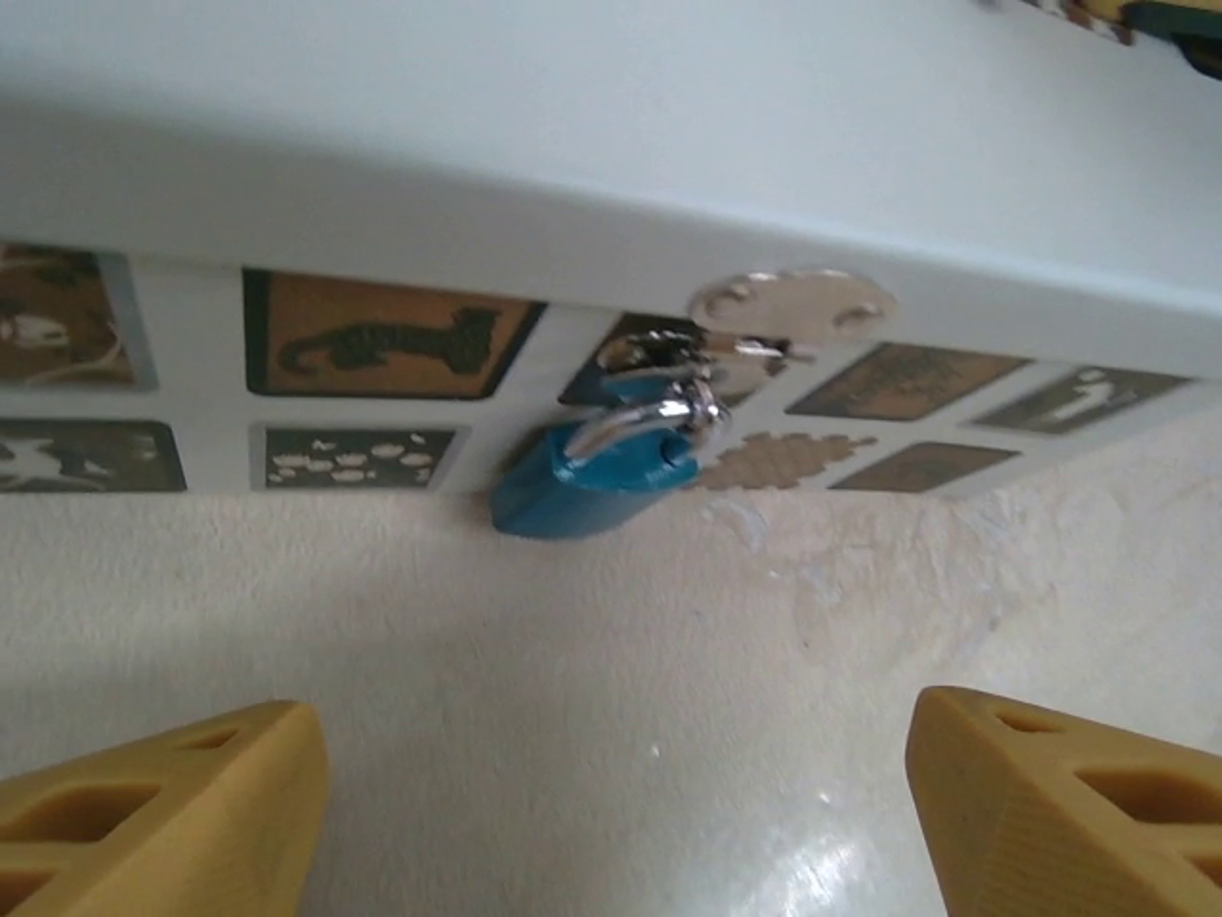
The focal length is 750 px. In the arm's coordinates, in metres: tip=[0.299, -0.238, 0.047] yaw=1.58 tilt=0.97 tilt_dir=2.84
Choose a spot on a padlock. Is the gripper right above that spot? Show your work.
Padlock: at (596, 472)
Where the gripper would land: (533, 743)
Gap right in the image ≈ -0.005 m, ignoring height (the point only appears right of the landing spot because of the viewpoint)
Gap up in the image ≈ 0.033 m
Image right, in the arm's axes = (cos(yaw), sin(yaw)) = (cos(1.58), sin(1.58)) = (-0.009, 1.000)
Image up, in the arm's axes = (-sin(yaw), cos(yaw)) = (-1.000, -0.009)
Move = gap right × image right + gap up × image up = -0.005 × (-0.009, 1.000) + 0.033 × (-1.000, -0.009) = (-0.033, -0.005) m
New position = tip + move = (0.299, -0.238) + (-0.033, -0.005) = (0.266, -0.243) m
Distance to move = √((-0.033)² + (-0.005)²) = 0.033 m
Lined up (within 0.02 m)? 0.033 ≥ 0.02, so no
